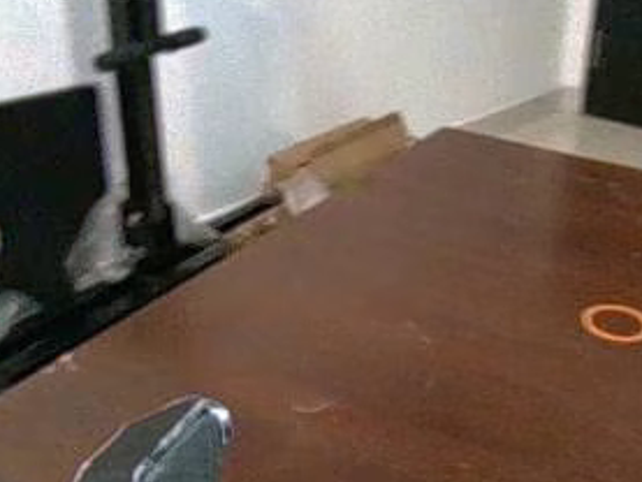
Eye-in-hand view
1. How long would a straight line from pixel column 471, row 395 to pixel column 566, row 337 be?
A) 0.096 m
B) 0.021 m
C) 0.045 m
A
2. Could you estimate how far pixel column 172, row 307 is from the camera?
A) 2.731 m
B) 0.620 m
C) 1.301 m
B
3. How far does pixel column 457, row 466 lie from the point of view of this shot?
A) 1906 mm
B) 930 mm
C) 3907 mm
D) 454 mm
D
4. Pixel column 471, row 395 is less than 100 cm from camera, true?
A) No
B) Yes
B
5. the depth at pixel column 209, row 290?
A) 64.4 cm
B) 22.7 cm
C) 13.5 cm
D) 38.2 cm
A
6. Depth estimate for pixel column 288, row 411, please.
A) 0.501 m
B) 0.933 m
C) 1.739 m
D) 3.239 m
A
